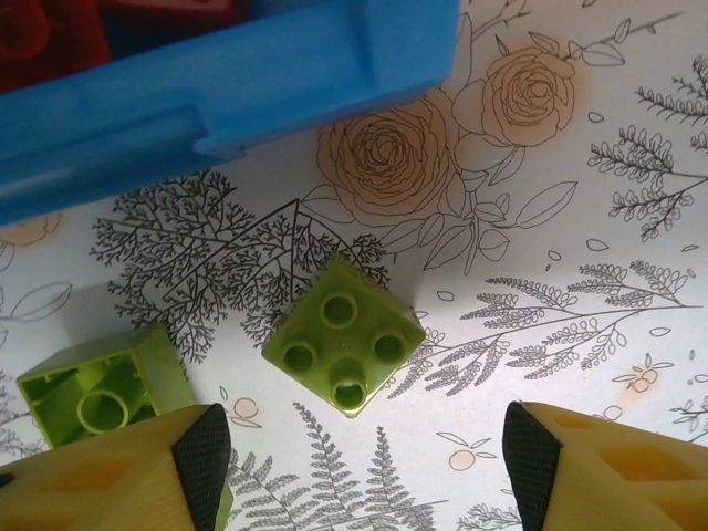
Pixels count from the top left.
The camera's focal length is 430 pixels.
If this image were projected onto a see-through screen, is the blue bin @ (221, 101) on the left or right for viewers on the projector's side?
Answer:
left
To make the centring error on the blue bin @ (221, 101) worse, should the camera be rotated right or left?
Answer:
right
